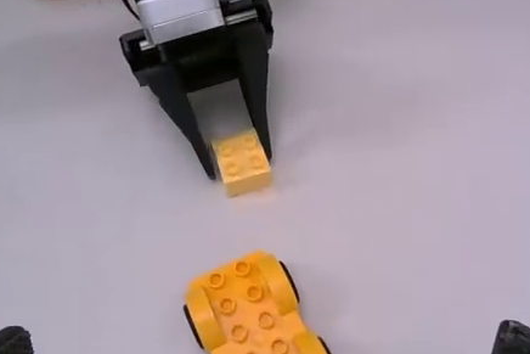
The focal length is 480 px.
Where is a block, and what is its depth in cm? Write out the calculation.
Position in the image: (244, 164)
Edge pixels: (233, 136), (251, 190)
Apparent size = √((251 - 233)² + (190 - 136)²) = 57 px
Actual size ≈ 3.9 cm
Distance from the camera = focal length × actual size / apparent size = 480 × 3.9 / 57 = 32.8 cm
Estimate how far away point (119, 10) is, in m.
0.440
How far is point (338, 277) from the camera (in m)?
0.288
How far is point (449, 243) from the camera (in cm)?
29.4
